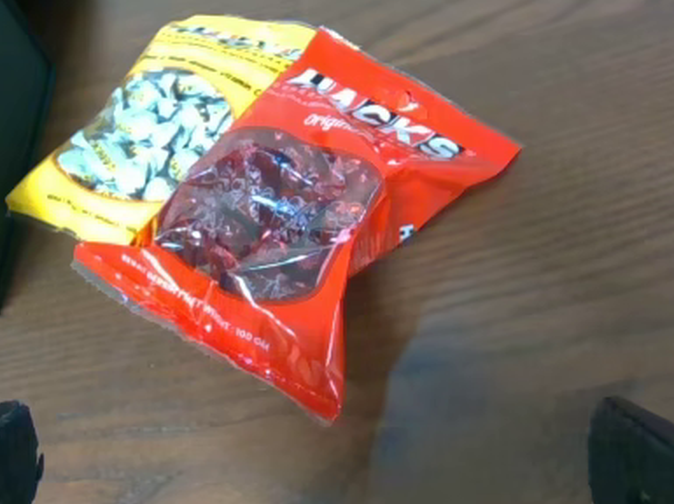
Query: Swiping the yellow pack toward the gripper: right or left, from the camera's view?
1) right 2) left
Result: 1)
Query: If the gripper moved left, as seen from its wrist camera, would that carry it toward the yellow pack?
1) yes 2) no
Result: 1)
